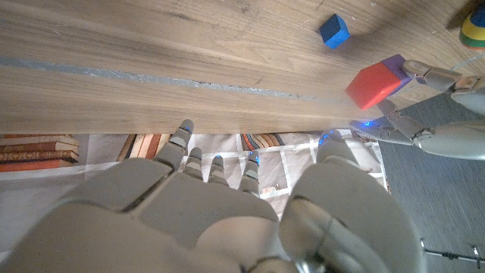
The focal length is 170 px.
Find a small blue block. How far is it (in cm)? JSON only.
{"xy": [334, 31], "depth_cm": 22.7}
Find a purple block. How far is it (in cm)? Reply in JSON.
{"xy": [392, 63], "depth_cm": 24.2}
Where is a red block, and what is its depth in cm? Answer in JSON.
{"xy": [376, 82], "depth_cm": 23.5}
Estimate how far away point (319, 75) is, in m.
0.359
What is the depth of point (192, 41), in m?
0.230
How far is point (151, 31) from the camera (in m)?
0.208
